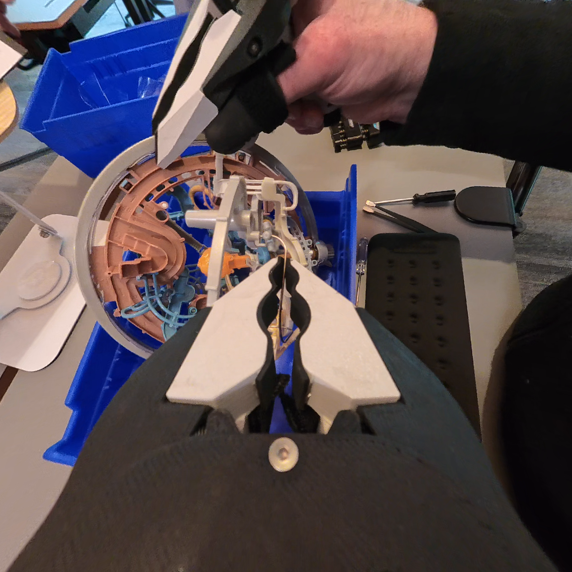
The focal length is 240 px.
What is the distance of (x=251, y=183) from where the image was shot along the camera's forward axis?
0.161 m

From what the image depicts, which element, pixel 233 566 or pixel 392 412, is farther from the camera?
pixel 392 412

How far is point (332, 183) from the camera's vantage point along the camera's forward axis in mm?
362

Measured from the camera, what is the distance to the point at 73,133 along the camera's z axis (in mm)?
348

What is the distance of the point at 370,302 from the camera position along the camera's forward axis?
273 millimetres

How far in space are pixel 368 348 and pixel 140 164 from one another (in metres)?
0.197

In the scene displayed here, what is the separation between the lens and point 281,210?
6.38 inches

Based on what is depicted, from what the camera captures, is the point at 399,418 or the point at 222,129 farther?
the point at 222,129

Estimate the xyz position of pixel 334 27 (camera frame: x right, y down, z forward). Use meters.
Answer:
(0.027, -0.142, 0.133)

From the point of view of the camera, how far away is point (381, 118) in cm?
19.5

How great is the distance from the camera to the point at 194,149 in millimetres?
233

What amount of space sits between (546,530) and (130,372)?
1.216ft

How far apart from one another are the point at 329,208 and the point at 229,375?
0.246 meters

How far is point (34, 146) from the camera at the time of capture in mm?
2161

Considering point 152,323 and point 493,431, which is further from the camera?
point 493,431

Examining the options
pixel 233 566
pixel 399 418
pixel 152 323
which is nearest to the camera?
pixel 233 566

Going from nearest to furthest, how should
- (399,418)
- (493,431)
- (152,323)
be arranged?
(399,418)
(152,323)
(493,431)

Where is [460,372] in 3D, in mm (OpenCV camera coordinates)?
(165, 82, 228)

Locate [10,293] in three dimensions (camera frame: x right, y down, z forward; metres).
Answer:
(-0.394, 0.012, 0.346)

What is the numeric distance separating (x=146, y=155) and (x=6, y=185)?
2989mm

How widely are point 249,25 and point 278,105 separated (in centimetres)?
3.9

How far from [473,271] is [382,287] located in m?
0.115

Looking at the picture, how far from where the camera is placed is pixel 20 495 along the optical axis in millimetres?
253
